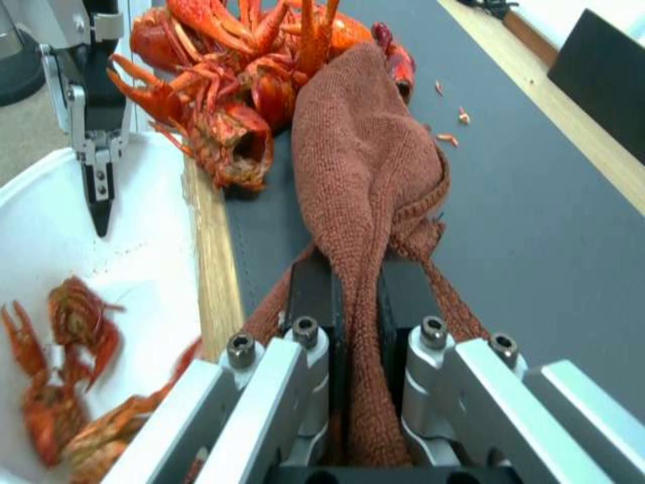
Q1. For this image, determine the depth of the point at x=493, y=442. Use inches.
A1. The estimated depth of the point at x=493, y=442 from the camera is 2.6 inches.

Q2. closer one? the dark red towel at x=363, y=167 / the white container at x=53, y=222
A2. Of the dark red towel at x=363, y=167 and the white container at x=53, y=222, the shallower in depth is the dark red towel.

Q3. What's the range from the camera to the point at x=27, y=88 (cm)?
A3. The point at x=27, y=88 appears at a camera distance of 114.2 centimeters.

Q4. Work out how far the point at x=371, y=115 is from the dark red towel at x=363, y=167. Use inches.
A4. The dark red towel at x=363, y=167 lies at a distance from the point at x=371, y=115 of about 1.0 inches.

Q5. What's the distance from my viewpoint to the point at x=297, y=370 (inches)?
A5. Measured from the camera, the point at x=297, y=370 is 3.0 inches away.

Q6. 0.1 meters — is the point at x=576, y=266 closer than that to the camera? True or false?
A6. false

